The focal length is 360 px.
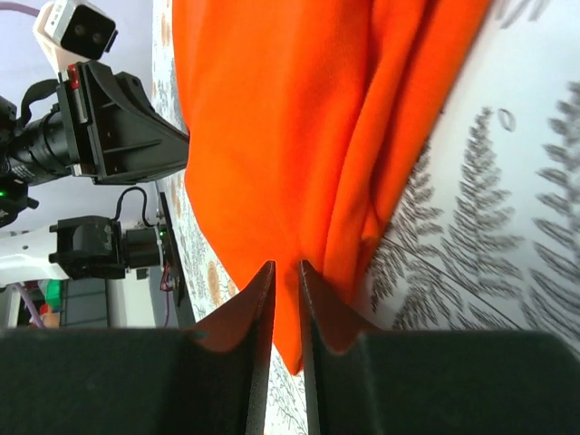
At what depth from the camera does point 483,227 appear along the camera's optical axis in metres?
0.09

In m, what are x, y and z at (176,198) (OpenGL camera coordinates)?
(-0.153, 0.032, -0.476)

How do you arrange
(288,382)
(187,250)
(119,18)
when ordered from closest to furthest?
(288,382)
(187,250)
(119,18)

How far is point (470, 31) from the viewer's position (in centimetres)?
8.2

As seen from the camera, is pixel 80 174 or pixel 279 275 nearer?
pixel 279 275

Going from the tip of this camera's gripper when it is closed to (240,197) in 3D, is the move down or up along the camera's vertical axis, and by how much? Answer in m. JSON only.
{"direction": "up", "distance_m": 0.031}

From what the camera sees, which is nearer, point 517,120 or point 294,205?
point 517,120

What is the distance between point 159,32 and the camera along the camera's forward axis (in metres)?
0.51

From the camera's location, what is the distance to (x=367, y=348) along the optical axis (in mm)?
38

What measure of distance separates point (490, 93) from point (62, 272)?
53.8cm

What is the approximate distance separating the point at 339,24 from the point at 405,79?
2.6 cm

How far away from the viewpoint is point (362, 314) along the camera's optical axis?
0.13 metres

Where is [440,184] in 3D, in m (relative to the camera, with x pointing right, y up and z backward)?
(0.041, 0.010, -0.096)

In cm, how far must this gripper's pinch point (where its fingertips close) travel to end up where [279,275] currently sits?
0.9

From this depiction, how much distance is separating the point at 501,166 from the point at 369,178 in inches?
1.46

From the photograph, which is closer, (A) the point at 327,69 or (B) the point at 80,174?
(A) the point at 327,69

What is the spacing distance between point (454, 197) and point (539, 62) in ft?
0.11

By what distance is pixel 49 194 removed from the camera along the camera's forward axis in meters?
0.74

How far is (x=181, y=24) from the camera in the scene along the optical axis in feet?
0.77

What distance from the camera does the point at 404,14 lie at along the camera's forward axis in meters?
0.09

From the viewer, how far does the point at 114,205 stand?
81.6 cm

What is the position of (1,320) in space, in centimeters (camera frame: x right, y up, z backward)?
(-151.1, -51.6, -184.1)

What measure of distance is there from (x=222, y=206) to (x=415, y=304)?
11.5 cm

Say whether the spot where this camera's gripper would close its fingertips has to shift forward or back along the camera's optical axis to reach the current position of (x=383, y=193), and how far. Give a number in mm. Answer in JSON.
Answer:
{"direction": "back", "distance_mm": 39}

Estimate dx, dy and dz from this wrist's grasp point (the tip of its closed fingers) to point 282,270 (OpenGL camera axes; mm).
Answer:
(-2, -2, -6)

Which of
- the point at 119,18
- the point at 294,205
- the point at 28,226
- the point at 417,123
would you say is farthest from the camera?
the point at 28,226

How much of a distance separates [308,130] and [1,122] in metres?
0.31
